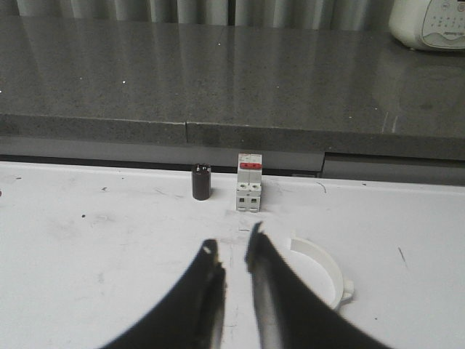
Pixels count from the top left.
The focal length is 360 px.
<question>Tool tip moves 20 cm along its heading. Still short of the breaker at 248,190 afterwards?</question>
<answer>yes</answer>
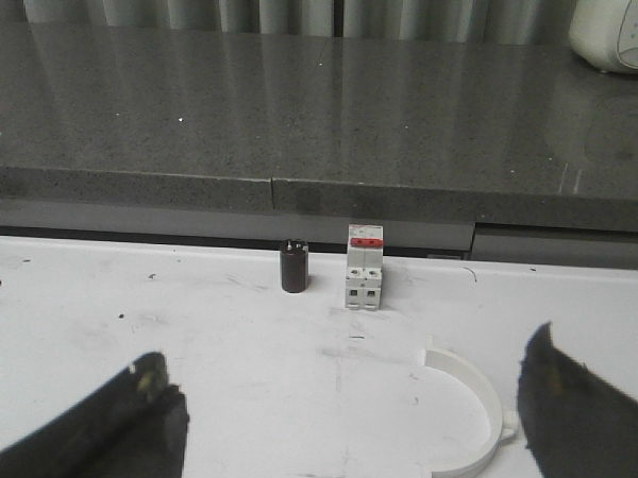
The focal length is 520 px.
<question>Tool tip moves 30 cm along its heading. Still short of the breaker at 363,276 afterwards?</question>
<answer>yes</answer>
